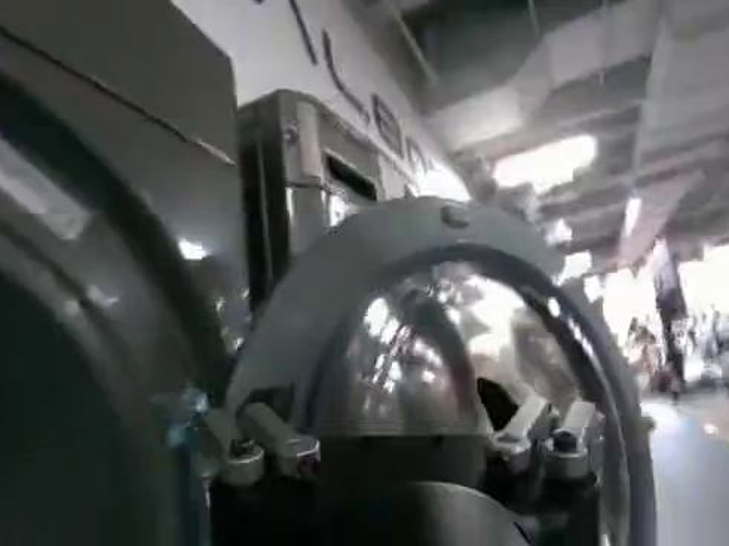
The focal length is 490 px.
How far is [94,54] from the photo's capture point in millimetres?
339

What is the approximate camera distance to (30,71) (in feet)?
0.966

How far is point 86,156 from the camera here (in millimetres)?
319

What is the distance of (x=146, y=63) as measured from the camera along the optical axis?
381 millimetres

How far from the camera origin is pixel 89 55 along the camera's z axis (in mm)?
335

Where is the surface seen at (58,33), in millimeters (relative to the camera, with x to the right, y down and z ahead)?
(-197, -155, 318)

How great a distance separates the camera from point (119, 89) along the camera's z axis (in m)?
0.352

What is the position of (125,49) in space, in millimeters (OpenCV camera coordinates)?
(-177, -165, 364)

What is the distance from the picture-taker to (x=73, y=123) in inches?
12.33

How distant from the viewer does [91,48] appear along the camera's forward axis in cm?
33.7

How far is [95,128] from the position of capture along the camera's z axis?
12.88 inches
